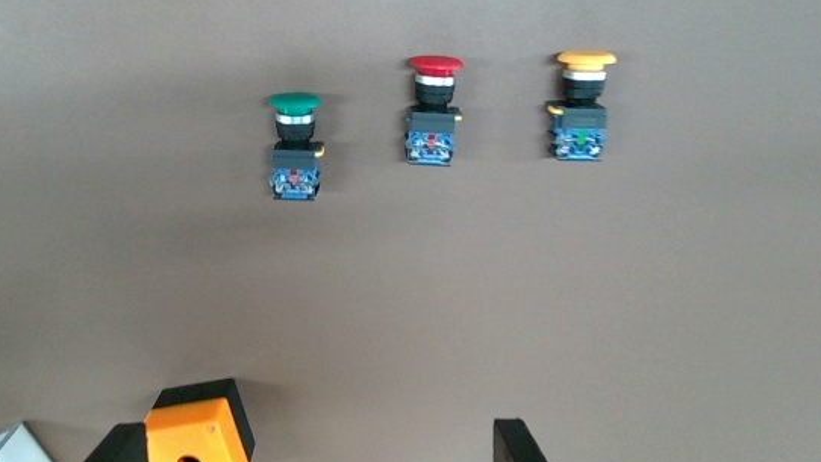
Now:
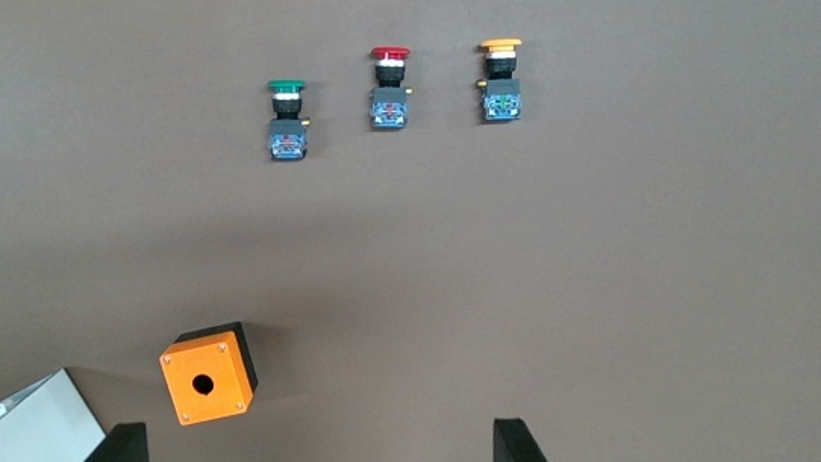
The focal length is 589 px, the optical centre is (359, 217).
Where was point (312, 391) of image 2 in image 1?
[319, 454]
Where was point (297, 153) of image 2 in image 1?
[307, 193]
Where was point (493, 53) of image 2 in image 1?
[574, 73]
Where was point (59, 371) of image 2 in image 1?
[18, 428]
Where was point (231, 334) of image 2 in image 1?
[222, 402]
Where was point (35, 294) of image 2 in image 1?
out of view
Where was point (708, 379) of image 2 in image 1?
[782, 455]
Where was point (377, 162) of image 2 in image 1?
[410, 200]
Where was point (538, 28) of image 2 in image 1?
[635, 34]
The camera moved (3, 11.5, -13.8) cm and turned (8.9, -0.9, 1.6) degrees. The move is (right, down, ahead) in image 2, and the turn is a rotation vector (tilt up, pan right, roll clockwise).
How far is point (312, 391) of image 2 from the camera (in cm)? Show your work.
Same point in image 1: (319, 454)
Lens distortion: small
Corrected for the turn = (319, 454) rotated by (-8.9, 0.9, -1.6) degrees = (334, 569)
Parallax in y = 569 - 391 = 178 px
Pixels from centre = 569 - 217 = 352 px
Depth = (focal length * move down - pixels from centre * move ahead) / parallax = (589 * 11.5 - 352 * (-13.8)) / 178 = (6773.5 - (-4857.6)) / 178 = 11631.1 / 178 = 65.3 cm
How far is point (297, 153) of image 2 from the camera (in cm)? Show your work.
Same point in image 1: (307, 193)
Lens distortion: small
Corrected for the turn = (307, 193) rotated by (-8.9, 0.9, -1.6) degrees = (317, 286)
Parallax in y = 286 - 153 = 133 px
Pixels from centre = 286 - 217 = 69 px
Depth = (focal length * move down - pixels from centre * move ahead) / parallax = (589 * 11.5 - 69 * (-13.8)) / 133 = (6773.5 - (-952.2)) / 133 = 7725.7 / 133 = 58.1 cm
